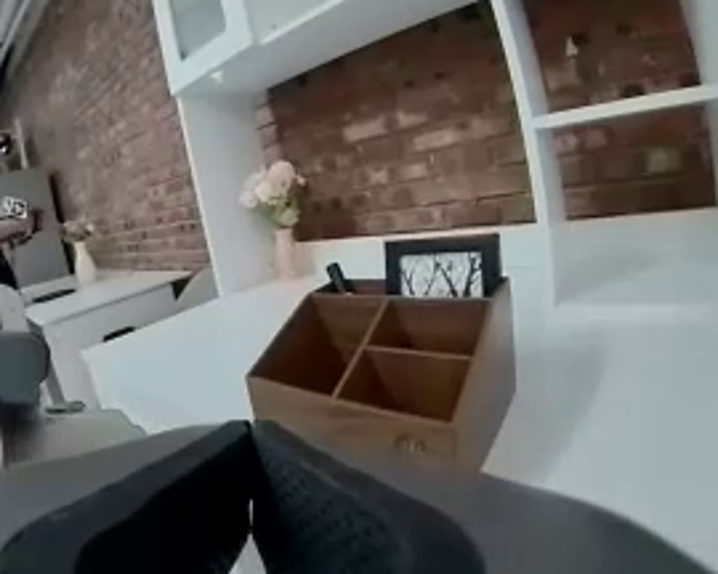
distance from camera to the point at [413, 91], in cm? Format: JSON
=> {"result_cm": 84.0}
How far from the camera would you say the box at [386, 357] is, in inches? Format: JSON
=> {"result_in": 13.2}
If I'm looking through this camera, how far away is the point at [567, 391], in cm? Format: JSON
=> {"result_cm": 38.7}
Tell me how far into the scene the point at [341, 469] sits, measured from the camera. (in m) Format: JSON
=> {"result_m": 0.087}
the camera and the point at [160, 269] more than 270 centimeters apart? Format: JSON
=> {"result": false}
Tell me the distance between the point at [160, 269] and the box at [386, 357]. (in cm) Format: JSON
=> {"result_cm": 160.7}
